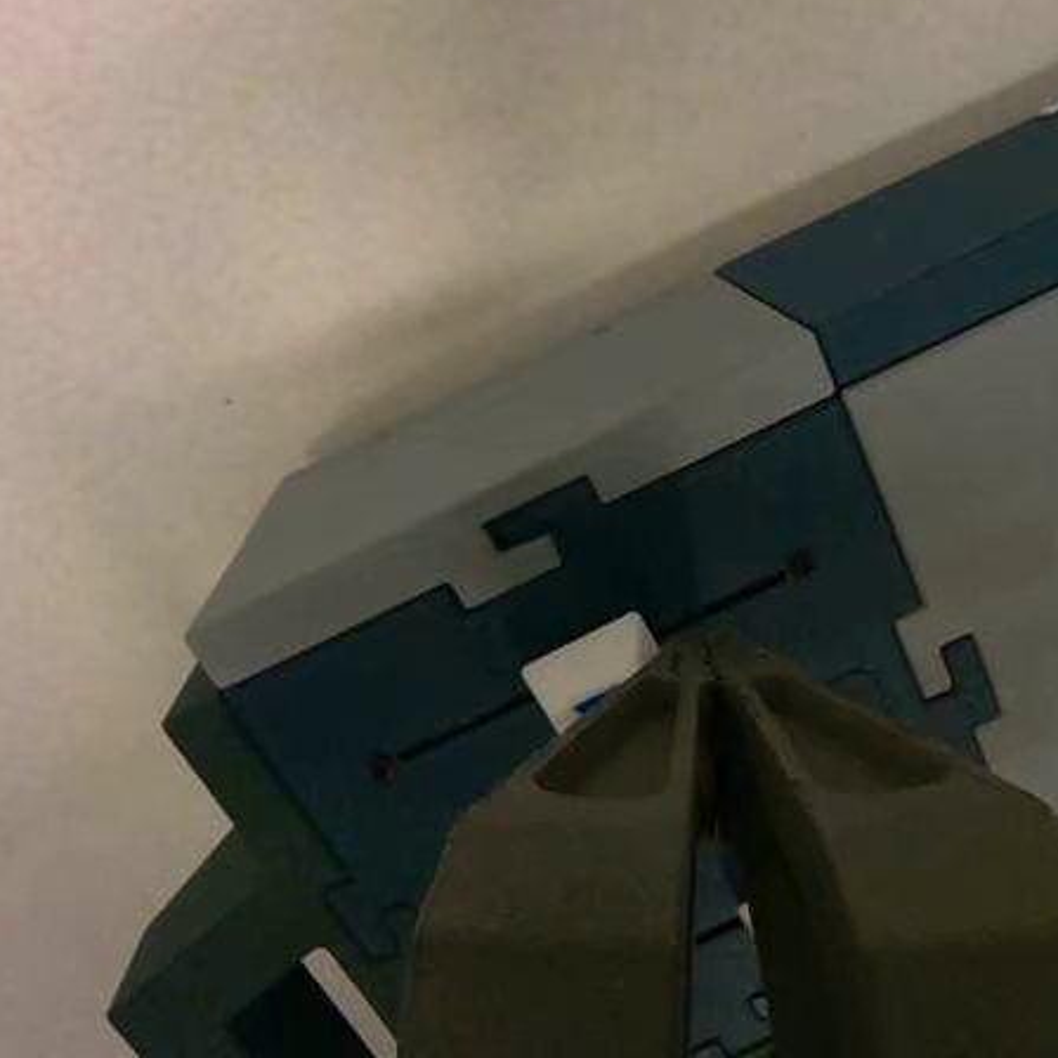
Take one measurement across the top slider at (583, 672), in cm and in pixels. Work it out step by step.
Real span ≈ 2.0 cm
Endpoints: (536, 703), (651, 629)
Span in the image = √((651 − 536)² + (703 − 629)²) = 137 px
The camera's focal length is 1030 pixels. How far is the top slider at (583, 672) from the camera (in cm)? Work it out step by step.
Depth = focal length × real span ÷ span in the image = 1030 × 2.0 ÷ 137 = 15.0 cm
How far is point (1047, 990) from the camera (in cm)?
6.9
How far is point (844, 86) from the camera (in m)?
0.214
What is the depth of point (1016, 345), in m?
0.146
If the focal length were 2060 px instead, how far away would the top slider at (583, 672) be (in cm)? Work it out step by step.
Depth = focal length × real span ÷ span in the image = 2060 × 2.0 ÷ 137 = 30.1 cm
